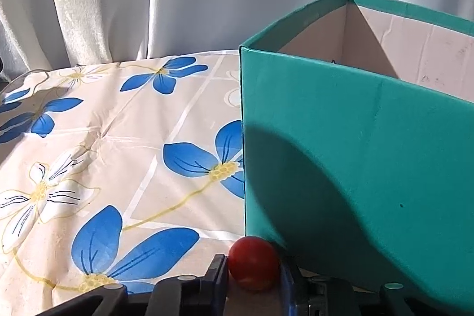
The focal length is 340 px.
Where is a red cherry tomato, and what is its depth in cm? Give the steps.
Pixel: (253, 261)
Endpoints: (253, 236), (253, 290)
Size in the image = 290 - 236 = 54 px
Real size ~ 2.4 cm
Distance from the camera = focal length * real size / size in the image = 340 * 2.4 / 54 = 15.1 cm
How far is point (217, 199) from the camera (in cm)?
21.3
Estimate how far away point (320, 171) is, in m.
0.13
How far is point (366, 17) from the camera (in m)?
0.26
